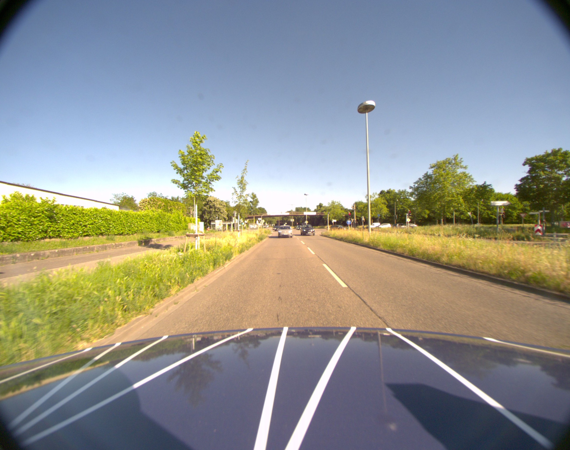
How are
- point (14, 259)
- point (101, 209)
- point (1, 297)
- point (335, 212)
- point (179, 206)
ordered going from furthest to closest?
point (335, 212) > point (179, 206) > point (101, 209) > point (14, 259) > point (1, 297)

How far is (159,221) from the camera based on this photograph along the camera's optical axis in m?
18.6

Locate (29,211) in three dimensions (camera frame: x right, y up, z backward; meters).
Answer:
(-10.88, 0.67, -8.49)

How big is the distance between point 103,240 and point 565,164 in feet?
169

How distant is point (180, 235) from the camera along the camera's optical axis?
19.7 metres

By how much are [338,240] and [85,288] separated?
1764cm

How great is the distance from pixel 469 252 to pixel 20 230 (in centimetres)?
1752

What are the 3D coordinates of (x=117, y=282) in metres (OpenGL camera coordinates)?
(-3.94, -1.30, -4.67)

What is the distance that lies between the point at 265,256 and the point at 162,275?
20.8ft

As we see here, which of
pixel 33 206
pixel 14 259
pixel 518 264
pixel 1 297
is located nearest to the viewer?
pixel 1 297

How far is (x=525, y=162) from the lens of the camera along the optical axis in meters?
30.6

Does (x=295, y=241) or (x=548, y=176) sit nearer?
(x=295, y=241)

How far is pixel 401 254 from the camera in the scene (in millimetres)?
9493

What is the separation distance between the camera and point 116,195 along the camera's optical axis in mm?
48973

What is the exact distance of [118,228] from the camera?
13592 mm

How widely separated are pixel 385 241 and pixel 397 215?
73.7m

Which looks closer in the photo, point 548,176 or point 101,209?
point 101,209

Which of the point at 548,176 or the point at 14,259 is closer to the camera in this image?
the point at 14,259

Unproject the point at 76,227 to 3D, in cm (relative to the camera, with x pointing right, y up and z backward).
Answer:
(-1106, -2, -1055)

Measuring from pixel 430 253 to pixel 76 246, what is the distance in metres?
15.6

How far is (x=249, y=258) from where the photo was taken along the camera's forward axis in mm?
10605

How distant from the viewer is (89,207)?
1334 cm

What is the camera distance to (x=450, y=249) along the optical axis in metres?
7.62
